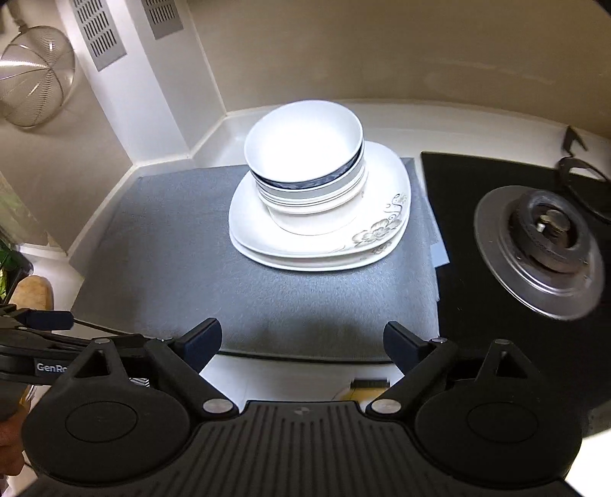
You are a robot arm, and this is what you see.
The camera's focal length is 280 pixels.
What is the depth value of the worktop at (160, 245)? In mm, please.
About 394 mm.

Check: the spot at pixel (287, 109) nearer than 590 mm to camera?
yes

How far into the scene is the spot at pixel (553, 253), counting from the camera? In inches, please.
Approximately 9.8 in.

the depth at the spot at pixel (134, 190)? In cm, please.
Somewhere near 46.8 cm.

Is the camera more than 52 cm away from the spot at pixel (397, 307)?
no

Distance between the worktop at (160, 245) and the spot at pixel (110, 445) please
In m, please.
About 0.402 m apart.

